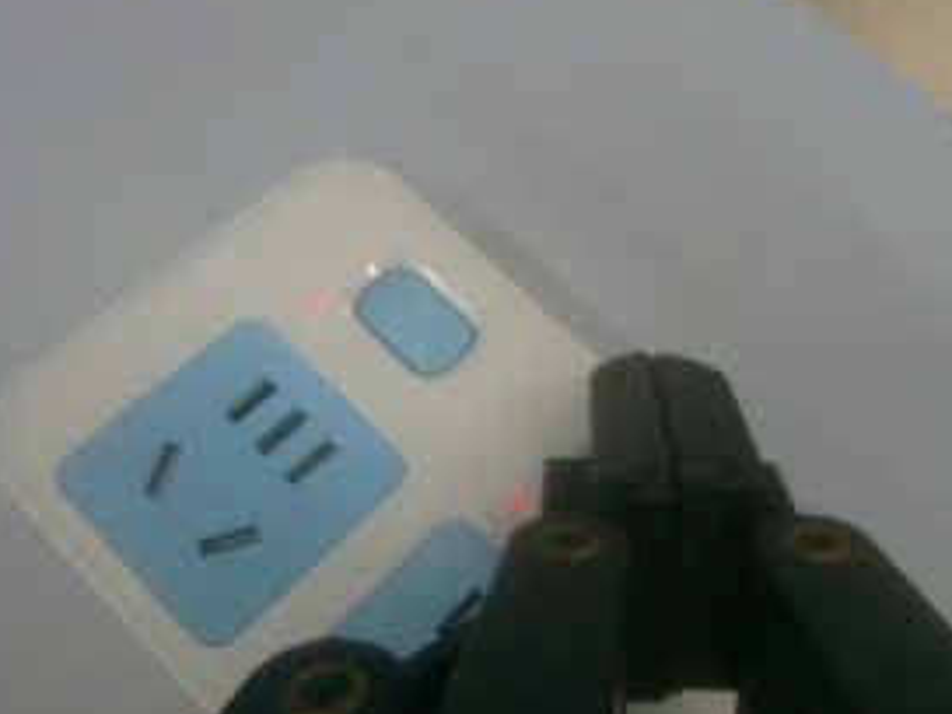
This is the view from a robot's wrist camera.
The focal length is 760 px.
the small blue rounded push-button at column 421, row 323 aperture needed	1.2 cm
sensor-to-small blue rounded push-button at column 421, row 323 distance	11.5 cm
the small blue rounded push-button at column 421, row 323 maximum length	1.9 cm
